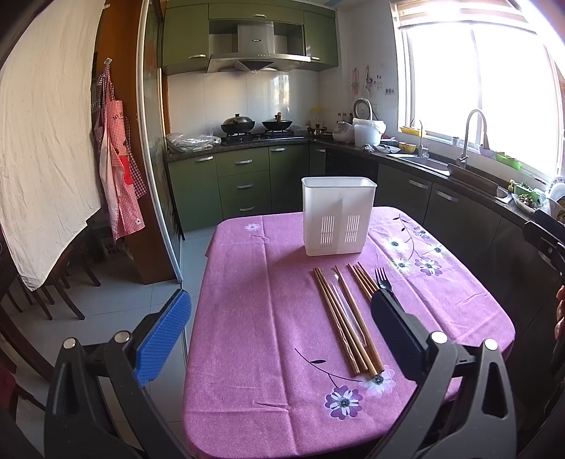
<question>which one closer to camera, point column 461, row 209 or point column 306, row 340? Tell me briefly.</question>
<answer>Point column 306, row 340 is in front.</answer>
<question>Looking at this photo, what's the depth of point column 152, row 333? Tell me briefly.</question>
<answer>I'd say 6.8cm.</answer>
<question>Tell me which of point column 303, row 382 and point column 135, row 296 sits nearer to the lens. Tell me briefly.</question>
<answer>Point column 303, row 382, I think.</answer>
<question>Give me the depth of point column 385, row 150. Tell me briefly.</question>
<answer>Depth: 125.3cm.</answer>
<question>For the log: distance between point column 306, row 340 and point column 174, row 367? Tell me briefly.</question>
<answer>The distance is about 96.2cm.</answer>
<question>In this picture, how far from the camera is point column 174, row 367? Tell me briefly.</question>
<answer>Maybe 85.1cm.</answer>
